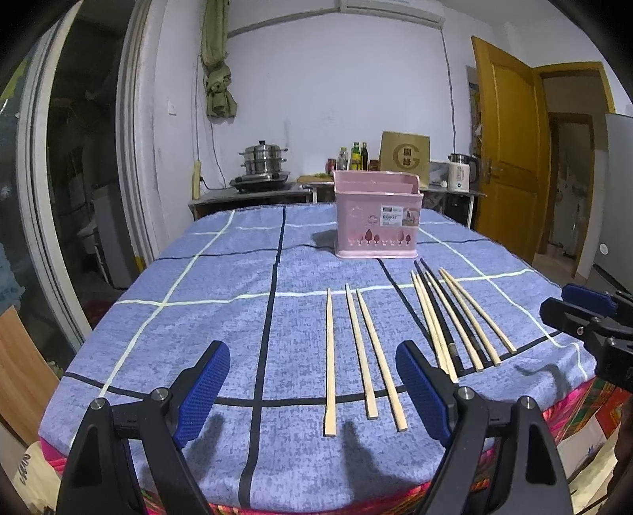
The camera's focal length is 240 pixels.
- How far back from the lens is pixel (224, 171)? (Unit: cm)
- From where the picture was taken, pixel (224, 171) is about 166.0cm away.
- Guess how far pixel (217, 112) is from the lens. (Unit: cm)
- In camera coordinates, pixel (217, 112) has a depth of 137.2cm.
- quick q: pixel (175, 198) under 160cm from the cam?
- Yes.
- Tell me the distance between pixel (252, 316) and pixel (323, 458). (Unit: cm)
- The distance separating pixel (252, 316) and pixel (323, 458) is roughly 17.7cm.
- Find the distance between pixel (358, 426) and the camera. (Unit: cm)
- The distance from the camera to pixel (358, 426) is 14.7cm.
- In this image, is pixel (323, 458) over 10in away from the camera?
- No.
